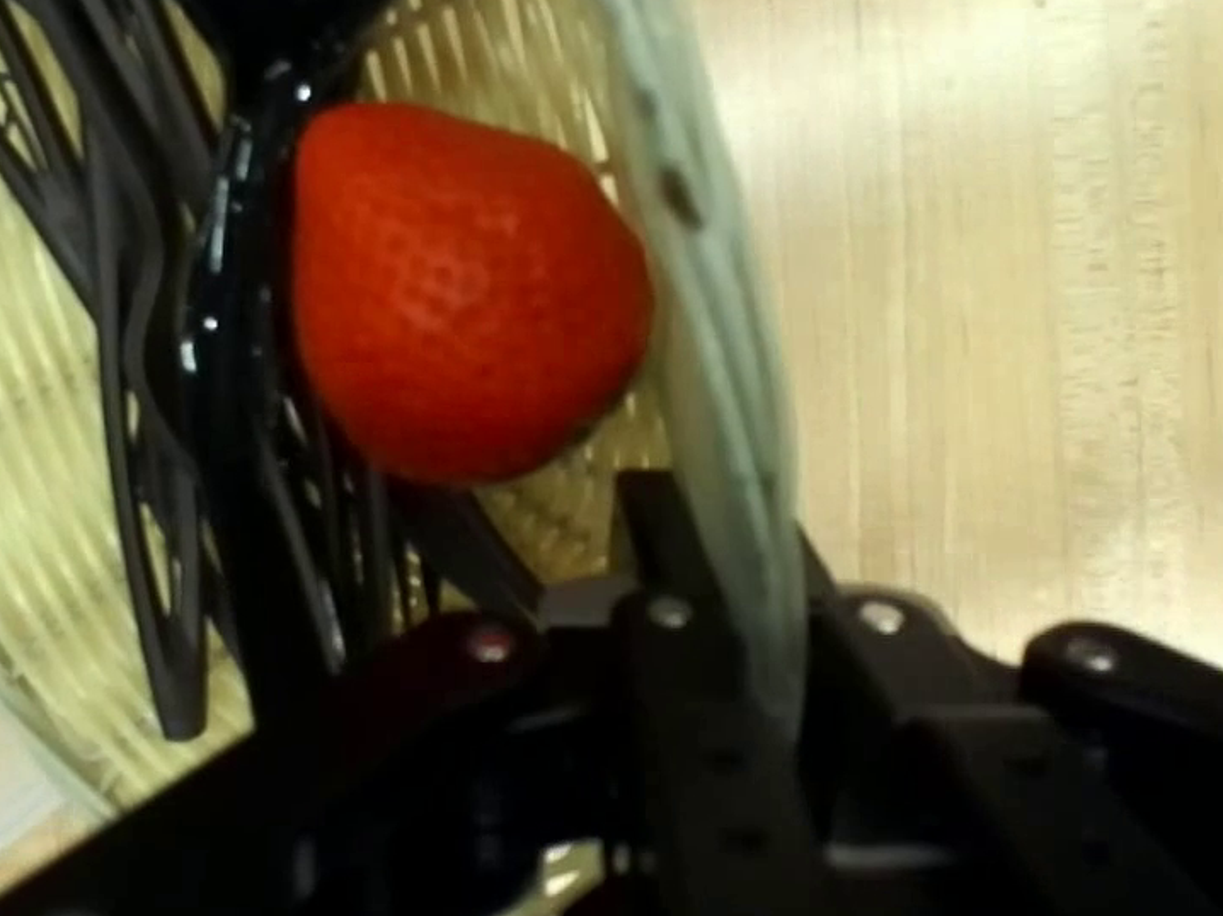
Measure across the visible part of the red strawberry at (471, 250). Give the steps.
Physical span ~ 4.7 cm
Edge pixels: (471, 120), (471, 486)
Span in pixels = 486 - 120 = 366 px
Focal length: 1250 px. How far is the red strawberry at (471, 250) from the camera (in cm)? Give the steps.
Depth = focal length * physical span / span in pixels = 1250 * 4.7 / 366 = 16.1 cm
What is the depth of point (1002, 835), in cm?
8.8
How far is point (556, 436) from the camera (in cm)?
15.9
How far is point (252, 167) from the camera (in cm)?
16.9
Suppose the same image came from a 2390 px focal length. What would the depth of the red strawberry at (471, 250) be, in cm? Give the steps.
Depth = focal length * physical span / span in pixels = 2390 * 4.7 / 366 = 30.7 cm
